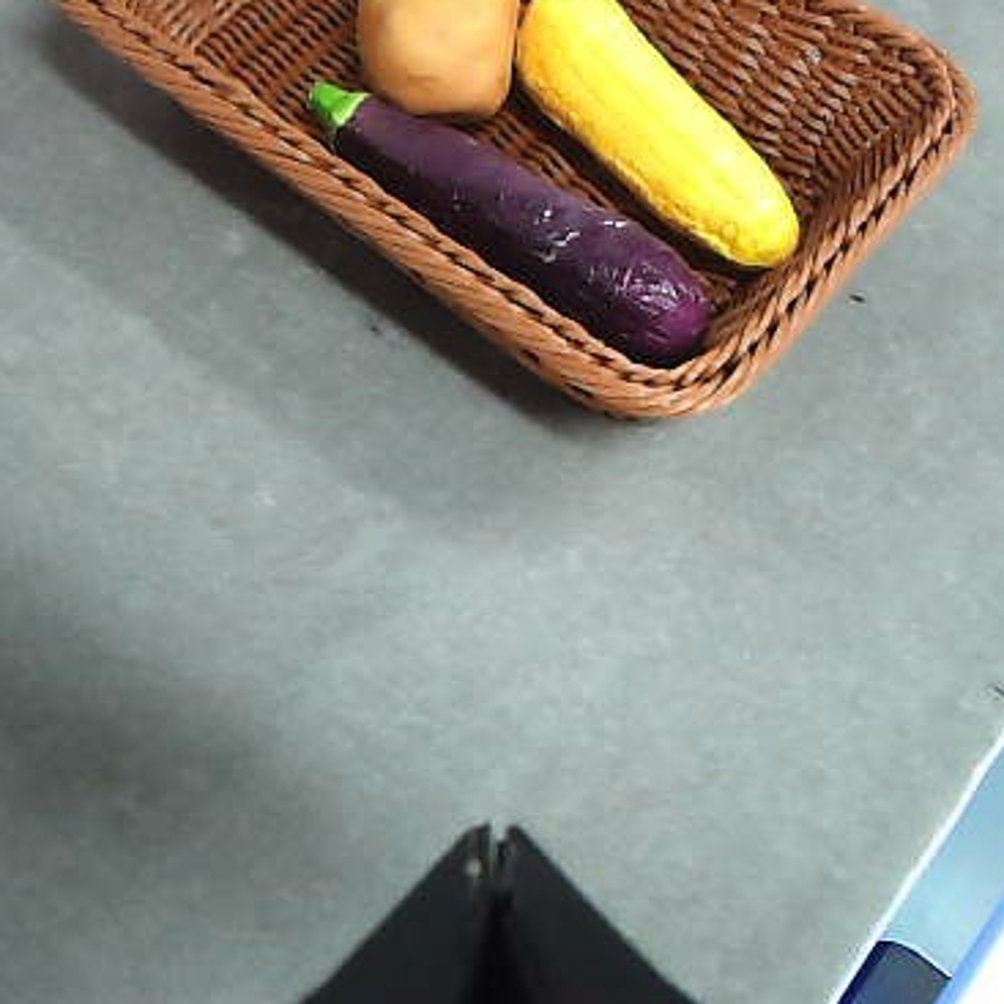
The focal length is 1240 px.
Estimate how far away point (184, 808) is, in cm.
36.7
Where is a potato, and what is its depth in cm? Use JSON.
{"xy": [433, 15], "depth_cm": 42.1}
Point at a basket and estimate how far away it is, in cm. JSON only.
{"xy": [860, 110], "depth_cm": 43.7}
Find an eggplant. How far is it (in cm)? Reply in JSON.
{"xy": [597, 266], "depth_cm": 39.5}
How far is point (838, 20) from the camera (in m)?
0.433
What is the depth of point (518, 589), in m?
0.408
